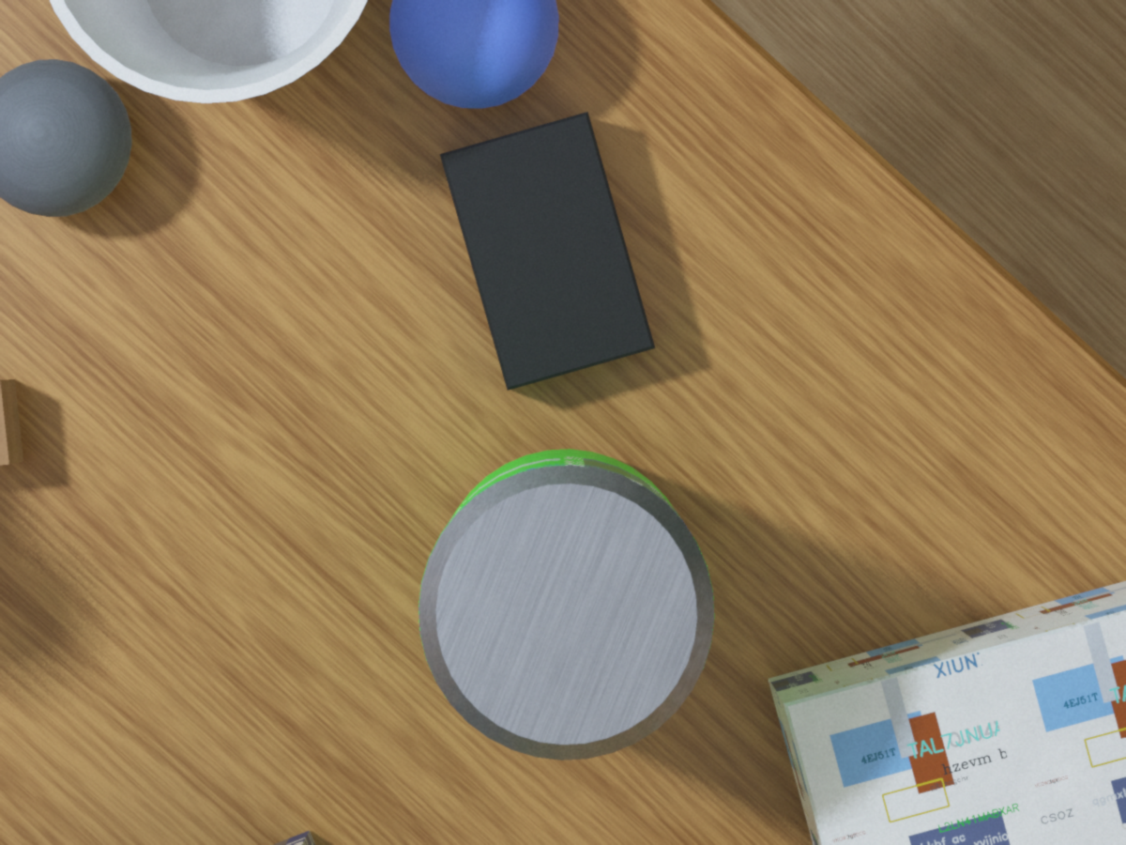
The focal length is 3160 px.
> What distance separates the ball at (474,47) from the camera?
77.9 cm
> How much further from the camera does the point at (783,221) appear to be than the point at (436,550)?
11.7 cm
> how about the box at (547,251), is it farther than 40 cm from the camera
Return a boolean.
true
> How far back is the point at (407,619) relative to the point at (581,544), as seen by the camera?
12.3 cm
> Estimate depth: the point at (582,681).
70.2 cm
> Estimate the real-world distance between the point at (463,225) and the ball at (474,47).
4.8 cm
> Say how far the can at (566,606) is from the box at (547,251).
13.0 cm
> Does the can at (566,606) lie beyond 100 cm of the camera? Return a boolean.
false
